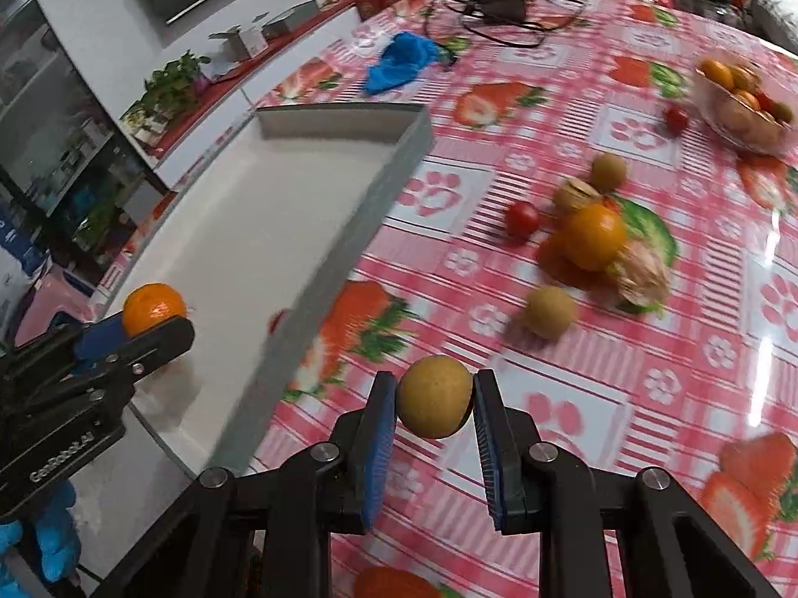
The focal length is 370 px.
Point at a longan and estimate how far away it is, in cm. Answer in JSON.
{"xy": [434, 396], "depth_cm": 10.4}
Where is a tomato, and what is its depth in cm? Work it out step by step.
Location: (522, 219)
Edges: (522, 201), (522, 243)
Span in pixels = 243 − 201 = 42 px
Actual span ≈ 2.5 cm
Distance = focal length × actual span ÷ span in pixels = 370 × 2.5 ÷ 42 = 22.0 cm
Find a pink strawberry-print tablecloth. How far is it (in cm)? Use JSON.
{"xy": [733, 296], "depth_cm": 16.5}
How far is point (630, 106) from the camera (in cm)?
26.8
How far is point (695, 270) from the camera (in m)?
0.180
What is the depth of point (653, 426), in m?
0.145
